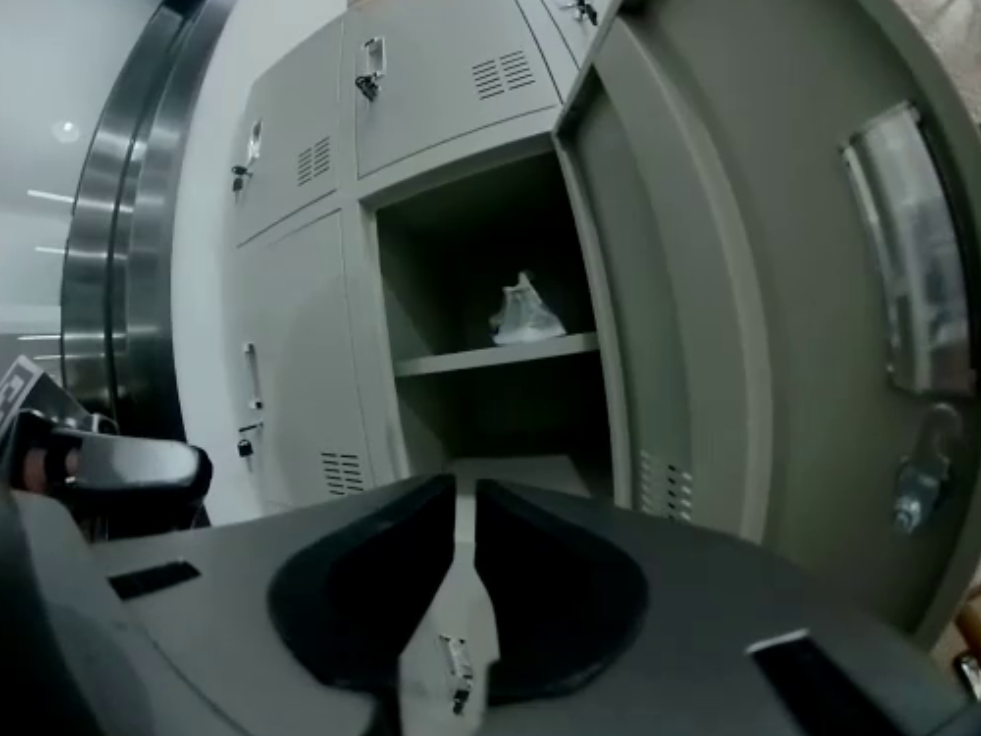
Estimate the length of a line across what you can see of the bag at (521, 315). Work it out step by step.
True size ≈ 7.9 cm
Endpoints: (492, 336), (544, 301)
Size in the image = √((544 - 492)² + (336 - 301)²) = 63 px
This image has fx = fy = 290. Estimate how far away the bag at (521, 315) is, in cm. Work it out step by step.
Distance = focal length × true size / size in the image = 290 × 7.9 / 63 = 36.4 cm
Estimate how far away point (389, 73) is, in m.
0.331
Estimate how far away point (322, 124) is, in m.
0.371
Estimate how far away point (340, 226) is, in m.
0.352
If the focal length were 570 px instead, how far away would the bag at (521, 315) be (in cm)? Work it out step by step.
Distance = focal length × true size / size in the image = 570 × 7.9 / 63 = 71.5 cm
